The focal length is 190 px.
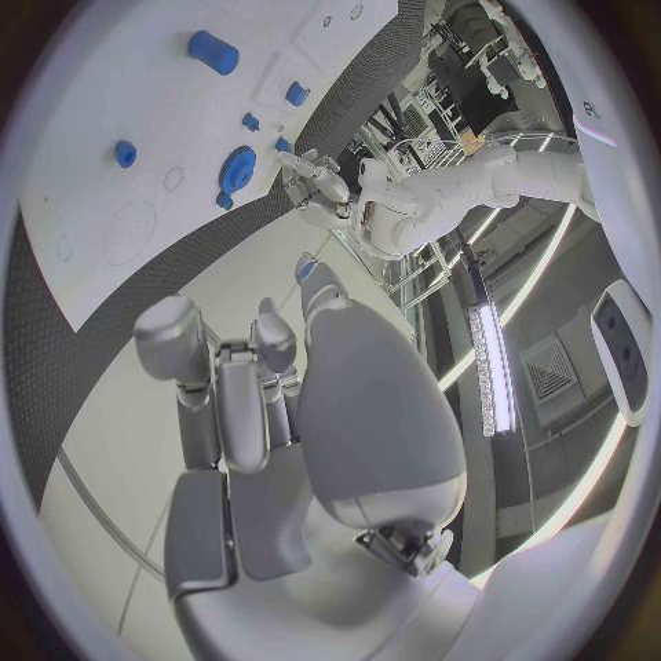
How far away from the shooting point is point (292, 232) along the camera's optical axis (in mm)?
1208

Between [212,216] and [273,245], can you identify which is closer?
[212,216]

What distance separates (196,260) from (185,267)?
0.029 metres

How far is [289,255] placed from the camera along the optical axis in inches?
46.63

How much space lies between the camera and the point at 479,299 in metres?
0.554

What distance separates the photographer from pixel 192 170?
0.474 ft

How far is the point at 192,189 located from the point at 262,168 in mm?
153

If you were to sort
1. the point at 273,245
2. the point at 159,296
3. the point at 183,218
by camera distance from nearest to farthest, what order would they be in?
the point at 183,218 → the point at 159,296 → the point at 273,245

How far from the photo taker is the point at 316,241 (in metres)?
1.336

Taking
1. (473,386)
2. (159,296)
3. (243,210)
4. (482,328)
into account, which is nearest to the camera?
(159,296)

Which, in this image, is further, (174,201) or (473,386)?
(473,386)

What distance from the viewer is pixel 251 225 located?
43.7 centimetres

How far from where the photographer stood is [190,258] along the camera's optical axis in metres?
0.276

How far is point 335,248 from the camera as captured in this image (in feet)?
4.361

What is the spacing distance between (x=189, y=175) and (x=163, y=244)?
0.084m

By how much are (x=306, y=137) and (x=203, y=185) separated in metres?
0.252

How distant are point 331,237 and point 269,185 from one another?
1.055 m

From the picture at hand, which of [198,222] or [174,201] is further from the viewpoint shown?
[198,222]

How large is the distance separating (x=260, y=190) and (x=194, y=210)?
0.587 feet

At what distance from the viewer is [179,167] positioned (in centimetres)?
12.6

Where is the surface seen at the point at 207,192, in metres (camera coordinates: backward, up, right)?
(-0.195, 0.149, -0.158)

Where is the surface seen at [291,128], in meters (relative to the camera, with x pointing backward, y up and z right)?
(-0.244, 0.275, -0.057)

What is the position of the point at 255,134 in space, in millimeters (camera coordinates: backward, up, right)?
(-189, 213, -94)
